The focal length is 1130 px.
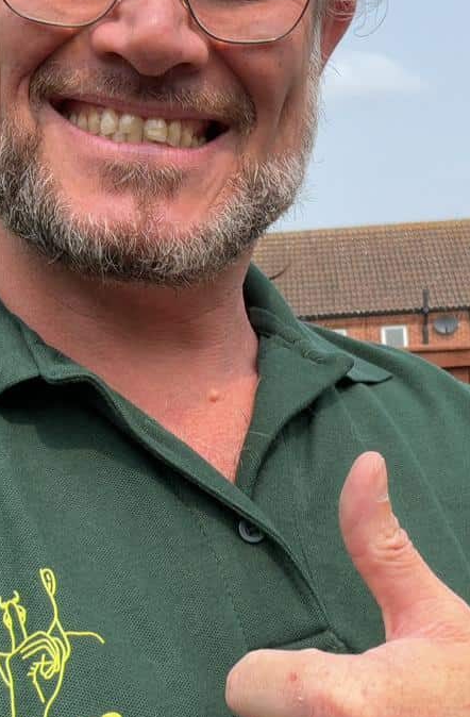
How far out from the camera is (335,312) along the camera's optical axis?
27.3 m

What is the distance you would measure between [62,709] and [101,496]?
0.77 feet

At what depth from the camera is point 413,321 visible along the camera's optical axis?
27.2m

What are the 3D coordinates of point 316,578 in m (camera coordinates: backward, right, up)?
(-1.33, 0.09, -0.25)

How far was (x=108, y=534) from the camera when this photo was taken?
1238 mm

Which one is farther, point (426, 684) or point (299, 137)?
point (299, 137)

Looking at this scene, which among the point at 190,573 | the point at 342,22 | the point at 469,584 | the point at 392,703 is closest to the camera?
the point at 392,703

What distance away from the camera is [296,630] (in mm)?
1276

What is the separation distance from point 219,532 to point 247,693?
0.26m

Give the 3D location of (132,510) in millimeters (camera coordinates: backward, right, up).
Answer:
(-1262, -114, -168)

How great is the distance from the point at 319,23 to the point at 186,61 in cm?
34

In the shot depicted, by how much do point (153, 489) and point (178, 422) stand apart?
0.91 ft

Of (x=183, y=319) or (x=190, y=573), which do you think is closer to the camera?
(x=190, y=573)

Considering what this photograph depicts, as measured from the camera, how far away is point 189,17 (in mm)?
1442

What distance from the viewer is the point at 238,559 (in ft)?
4.18

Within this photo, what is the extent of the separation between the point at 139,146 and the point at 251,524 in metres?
0.52

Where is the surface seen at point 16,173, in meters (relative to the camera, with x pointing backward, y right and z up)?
(-1.47, -0.29, 0.24)

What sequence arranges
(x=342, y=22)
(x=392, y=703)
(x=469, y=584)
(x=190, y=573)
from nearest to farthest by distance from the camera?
(x=392, y=703) < (x=190, y=573) < (x=469, y=584) < (x=342, y=22)

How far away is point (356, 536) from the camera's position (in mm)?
1081

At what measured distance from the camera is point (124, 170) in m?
1.47

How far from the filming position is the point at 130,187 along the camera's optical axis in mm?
1474

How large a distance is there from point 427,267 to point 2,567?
2791 centimetres
